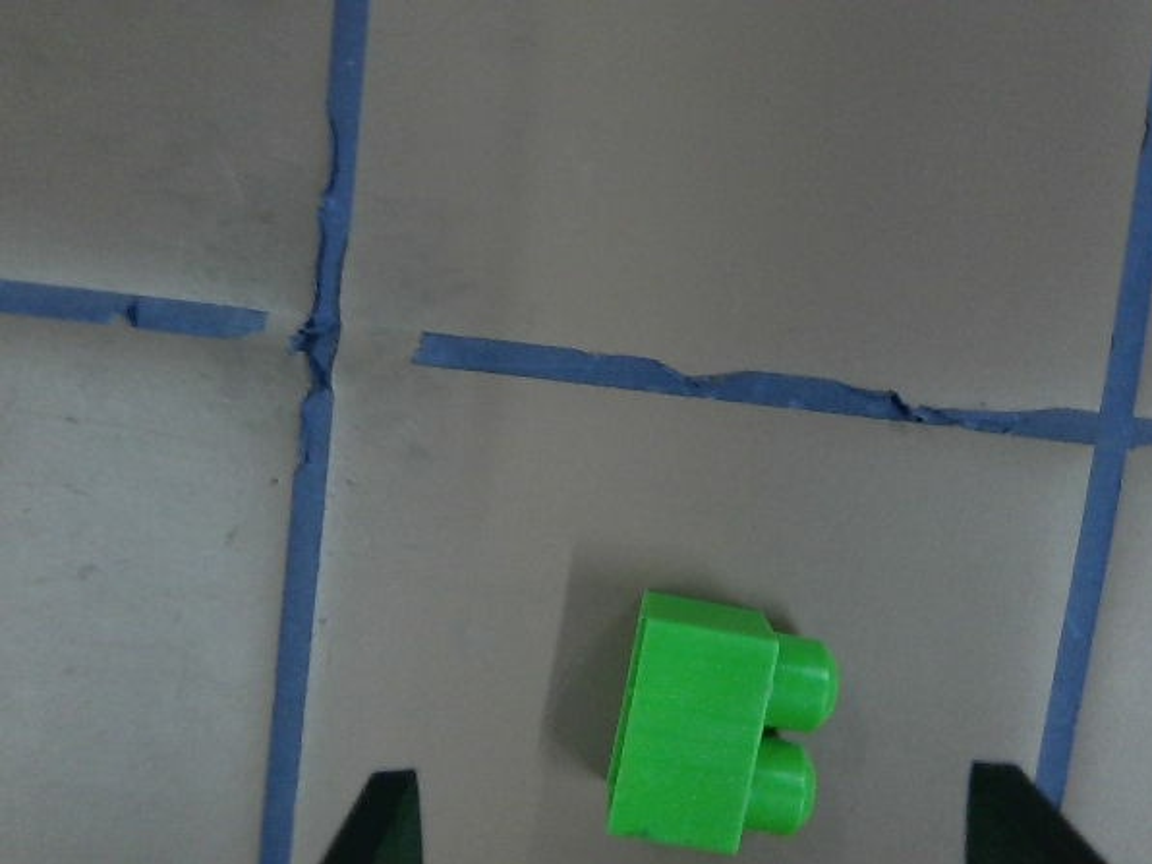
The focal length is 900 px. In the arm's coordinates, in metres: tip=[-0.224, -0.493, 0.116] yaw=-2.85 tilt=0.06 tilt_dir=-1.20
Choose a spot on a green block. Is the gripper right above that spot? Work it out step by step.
Green block: pixel (702, 774)
Where the gripper would land: (668, 660)
Error right in the picture ≈ 0.008 m
Error up in the picture ≈ -0.033 m
Picture right, in the arm's axes = (cos(yaw), sin(yaw)) = (cos(-2.85), sin(-2.85)) = (-0.958, -0.287)
Picture up, in the arm's axes = (-sin(yaw), cos(yaw)) = (0.287, -0.958)
Move = error right · picture right + error up · picture up = 0.008 · (-0.958, -0.287) + (-0.033) · (0.287, -0.958) = (-0.017, 0.029) m
Target = tip + move = (-0.224, -0.493) + (-0.017, 0.029) = (-0.241, -0.464) m
Distance to move = √((-0.017)² + 0.029²) = 0.034 m
Lined up (within 0.02 m)? 0.034 ≥ 0.02, so no
